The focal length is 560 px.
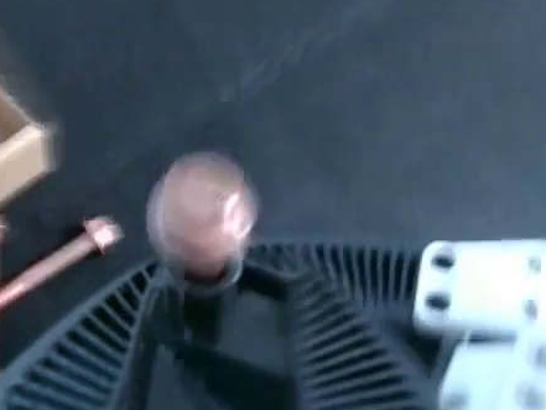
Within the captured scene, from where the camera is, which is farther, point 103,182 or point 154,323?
point 103,182

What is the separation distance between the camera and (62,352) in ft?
0.32

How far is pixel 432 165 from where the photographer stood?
1.162 ft

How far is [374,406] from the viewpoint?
0.283 feet

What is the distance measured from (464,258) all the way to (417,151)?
227 mm

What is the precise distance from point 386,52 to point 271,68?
0.09 metres

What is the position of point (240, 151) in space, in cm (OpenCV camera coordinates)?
(-1.8, -3.0, 31.7)

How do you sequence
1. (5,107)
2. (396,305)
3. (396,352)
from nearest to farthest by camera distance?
(396,352), (396,305), (5,107)

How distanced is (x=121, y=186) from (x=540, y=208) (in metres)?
0.26

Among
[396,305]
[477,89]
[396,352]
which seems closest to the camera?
[396,352]

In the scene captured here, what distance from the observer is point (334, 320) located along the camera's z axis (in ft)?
0.34

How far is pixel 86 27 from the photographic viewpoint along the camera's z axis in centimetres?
31.7

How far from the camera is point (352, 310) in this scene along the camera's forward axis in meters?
0.11

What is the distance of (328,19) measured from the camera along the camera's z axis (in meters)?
0.38

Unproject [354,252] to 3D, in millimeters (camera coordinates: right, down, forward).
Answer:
(21, 12, 149)

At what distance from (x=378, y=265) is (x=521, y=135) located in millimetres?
286

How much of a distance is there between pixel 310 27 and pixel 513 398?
0.31 m

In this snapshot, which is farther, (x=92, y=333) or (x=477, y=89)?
(x=477, y=89)

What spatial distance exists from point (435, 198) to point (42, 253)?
0.733ft

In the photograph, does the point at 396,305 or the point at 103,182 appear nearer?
the point at 396,305

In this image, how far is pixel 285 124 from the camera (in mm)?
334

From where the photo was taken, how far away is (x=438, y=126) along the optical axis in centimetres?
36.9

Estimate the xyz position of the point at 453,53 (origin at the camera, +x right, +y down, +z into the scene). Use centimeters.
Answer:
(12.6, -10.6, 40.1)
